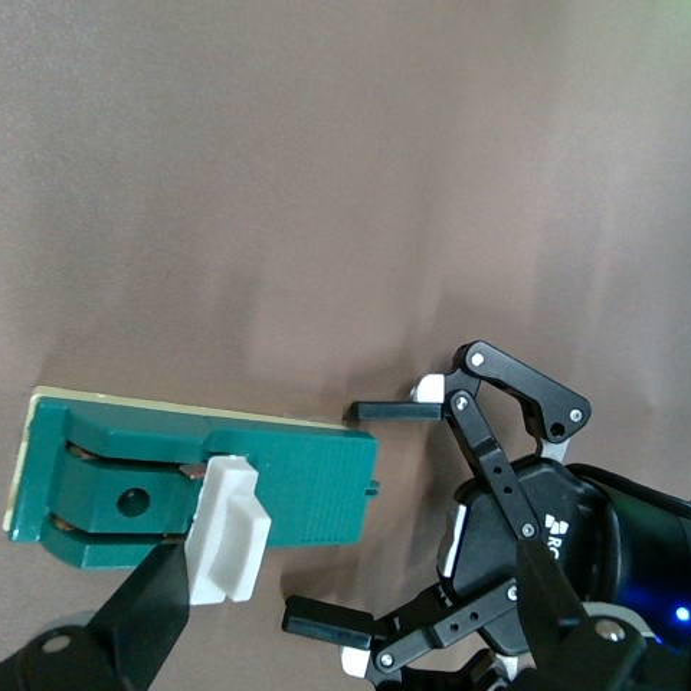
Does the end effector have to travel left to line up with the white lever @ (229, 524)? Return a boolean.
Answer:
true
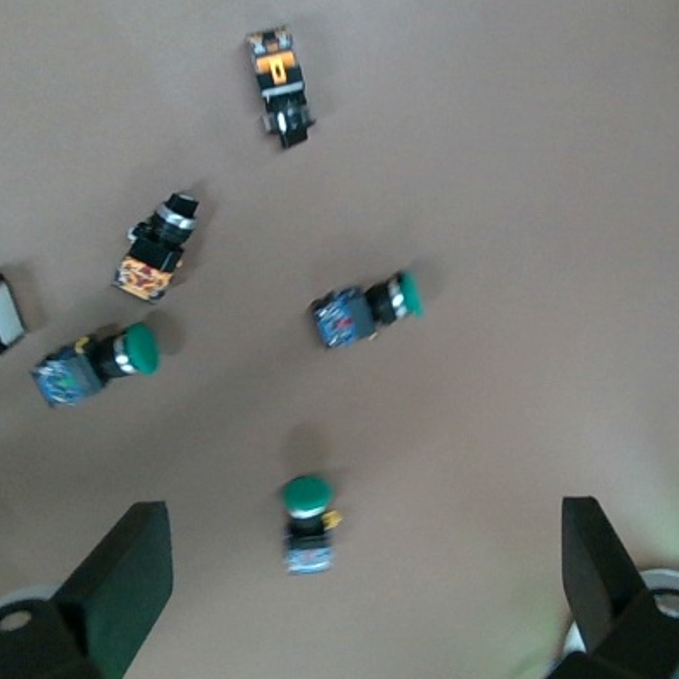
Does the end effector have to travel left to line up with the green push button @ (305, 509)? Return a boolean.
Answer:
true
